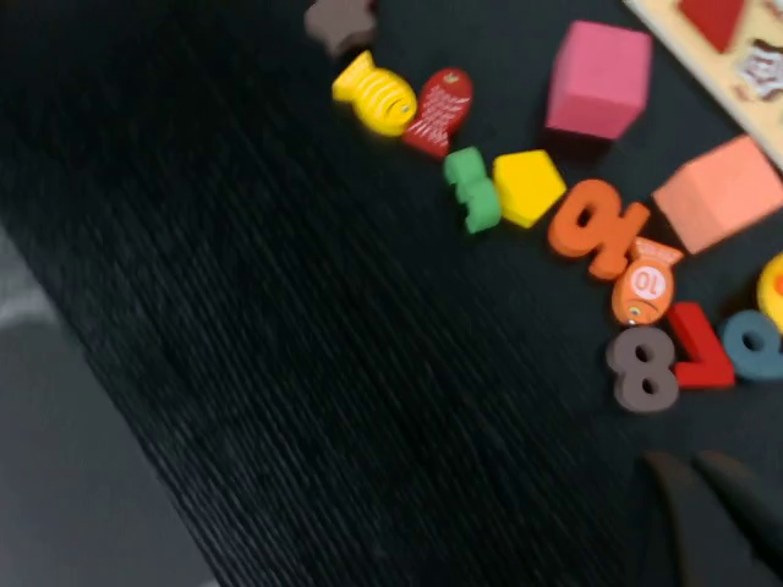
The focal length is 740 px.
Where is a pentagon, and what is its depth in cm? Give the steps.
Location: (529, 186)
Edges: (522, 151), (538, 219)
Size in the image = √((538 − 522)² + (219 − 151)²) = 70 px
Real size ≈ 3.4 cm
Depth = focal length × real size ÷ size in the image = 740 × 3.4 ÷ 70 = 35.9 cm
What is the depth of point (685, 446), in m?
0.328
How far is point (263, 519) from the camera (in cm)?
31.3
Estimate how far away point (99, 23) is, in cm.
36.5
